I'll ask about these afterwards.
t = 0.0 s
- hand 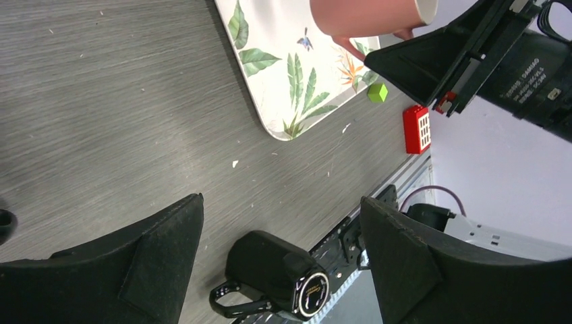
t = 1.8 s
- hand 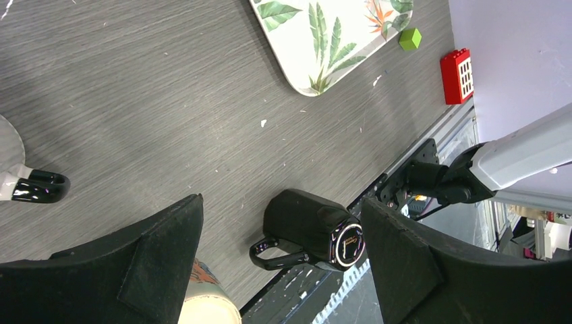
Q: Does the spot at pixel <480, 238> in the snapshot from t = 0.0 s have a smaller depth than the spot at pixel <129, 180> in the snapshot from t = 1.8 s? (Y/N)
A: N
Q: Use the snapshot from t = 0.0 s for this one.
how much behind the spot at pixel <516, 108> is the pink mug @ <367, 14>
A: 3.5 centimeters
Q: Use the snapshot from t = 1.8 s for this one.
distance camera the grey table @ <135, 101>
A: 27.4 centimeters
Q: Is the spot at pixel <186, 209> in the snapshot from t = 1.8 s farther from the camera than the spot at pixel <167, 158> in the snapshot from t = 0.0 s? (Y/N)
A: N
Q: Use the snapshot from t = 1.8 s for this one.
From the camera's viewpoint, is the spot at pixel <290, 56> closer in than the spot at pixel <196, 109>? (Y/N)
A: N
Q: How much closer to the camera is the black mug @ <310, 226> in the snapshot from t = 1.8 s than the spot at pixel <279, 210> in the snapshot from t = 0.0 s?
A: 10.1 centimeters
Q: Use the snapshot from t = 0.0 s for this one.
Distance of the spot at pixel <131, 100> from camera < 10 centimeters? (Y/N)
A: N
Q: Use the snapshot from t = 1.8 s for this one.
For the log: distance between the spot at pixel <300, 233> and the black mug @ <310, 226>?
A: 1.6 centimeters
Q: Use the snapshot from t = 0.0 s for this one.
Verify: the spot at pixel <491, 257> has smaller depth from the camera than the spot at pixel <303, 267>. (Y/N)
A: Y
